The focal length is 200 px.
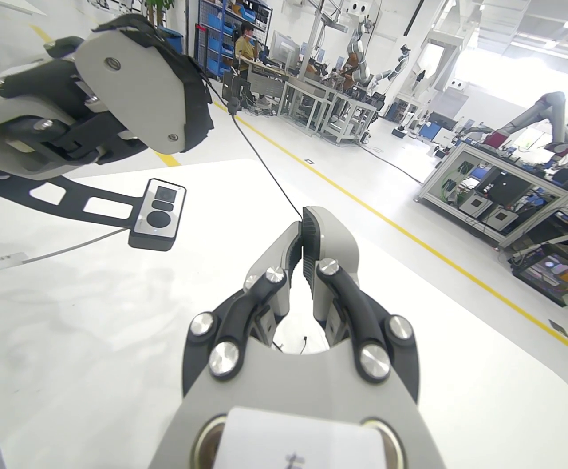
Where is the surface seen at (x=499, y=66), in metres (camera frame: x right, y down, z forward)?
(4.519, -3.484, 4.482)

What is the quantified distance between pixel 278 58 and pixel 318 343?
4.622 m

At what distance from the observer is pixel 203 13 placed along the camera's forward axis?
3849mm

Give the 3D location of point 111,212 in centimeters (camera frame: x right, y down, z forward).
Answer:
(-33.6, -1.2, 35.0)

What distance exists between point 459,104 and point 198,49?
6.283 m

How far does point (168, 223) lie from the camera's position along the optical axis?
18.9 centimetres

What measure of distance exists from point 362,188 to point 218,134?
1.996m

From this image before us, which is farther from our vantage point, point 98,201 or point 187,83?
point 98,201

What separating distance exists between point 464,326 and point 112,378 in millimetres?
614

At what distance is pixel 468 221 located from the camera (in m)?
2.697

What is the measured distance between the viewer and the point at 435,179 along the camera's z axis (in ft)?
9.213

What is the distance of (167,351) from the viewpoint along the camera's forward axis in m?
0.236

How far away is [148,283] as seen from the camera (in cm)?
28.5

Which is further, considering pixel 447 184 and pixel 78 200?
pixel 447 184

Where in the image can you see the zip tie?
[267,165]

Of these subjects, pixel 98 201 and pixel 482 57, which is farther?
pixel 482 57

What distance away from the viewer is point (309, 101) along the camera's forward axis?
12.961 ft

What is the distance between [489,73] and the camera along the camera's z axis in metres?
4.601
